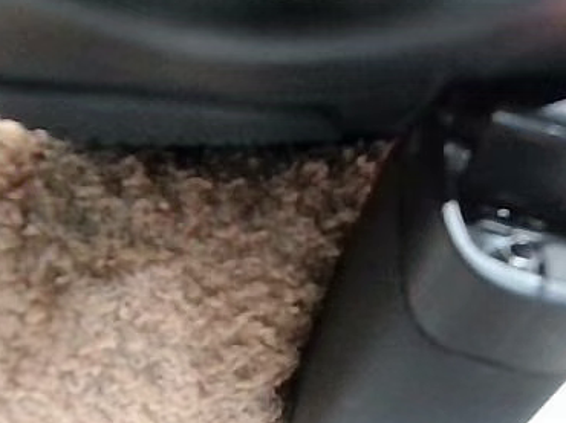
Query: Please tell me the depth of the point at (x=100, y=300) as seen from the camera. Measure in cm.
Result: Approximately 7.0 centimetres.
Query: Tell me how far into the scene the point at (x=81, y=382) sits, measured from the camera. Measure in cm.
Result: Roughly 7.2 centimetres from the viewpoint.
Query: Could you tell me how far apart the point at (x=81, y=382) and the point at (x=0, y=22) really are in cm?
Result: Close to 5.1 centimetres.
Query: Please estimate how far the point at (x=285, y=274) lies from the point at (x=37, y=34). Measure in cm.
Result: Close to 4.2 centimetres.
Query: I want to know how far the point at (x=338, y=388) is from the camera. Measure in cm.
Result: Around 6.5 centimetres.
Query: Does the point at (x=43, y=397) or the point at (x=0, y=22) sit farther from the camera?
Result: It would be the point at (x=43, y=397).
